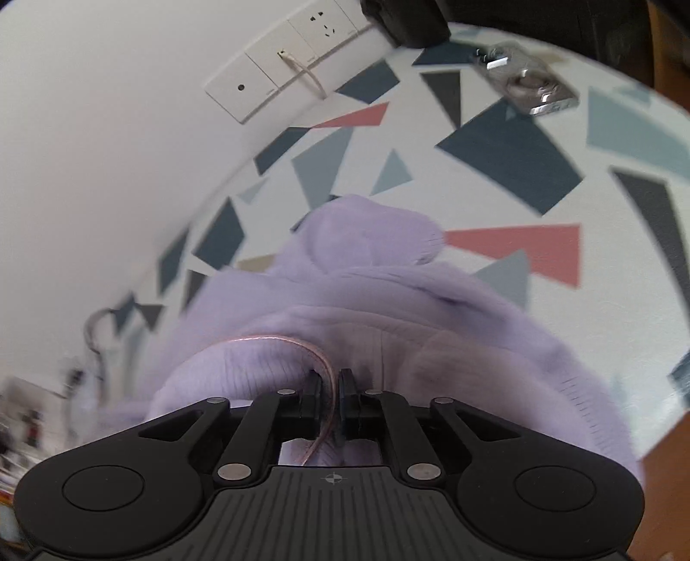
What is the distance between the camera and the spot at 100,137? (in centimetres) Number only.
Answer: 35.8
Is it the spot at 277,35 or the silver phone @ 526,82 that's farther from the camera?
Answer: spot at 277,35
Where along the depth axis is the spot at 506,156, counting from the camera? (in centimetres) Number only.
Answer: 25.9
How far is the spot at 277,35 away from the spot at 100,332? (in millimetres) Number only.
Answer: 692
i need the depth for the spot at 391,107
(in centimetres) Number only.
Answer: 38.6
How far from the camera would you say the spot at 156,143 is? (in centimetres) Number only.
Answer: 41.3
